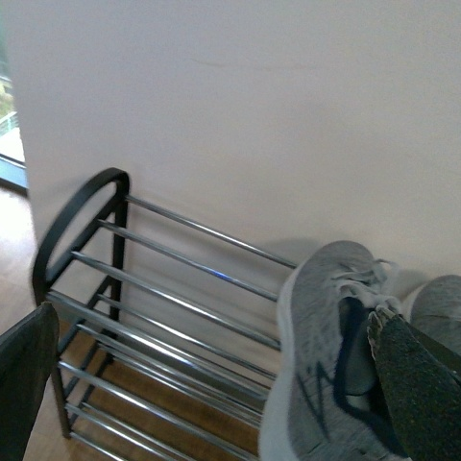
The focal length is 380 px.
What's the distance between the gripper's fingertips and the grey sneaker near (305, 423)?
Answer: 0.204 meters
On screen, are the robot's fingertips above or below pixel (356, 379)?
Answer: above
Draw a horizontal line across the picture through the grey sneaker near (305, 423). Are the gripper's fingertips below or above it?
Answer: above
